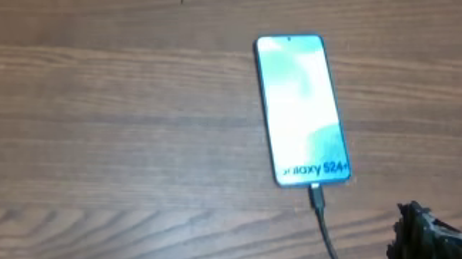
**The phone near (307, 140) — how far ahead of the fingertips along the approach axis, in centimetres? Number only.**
31.0

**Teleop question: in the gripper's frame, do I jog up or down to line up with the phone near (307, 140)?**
down

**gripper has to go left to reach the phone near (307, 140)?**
No

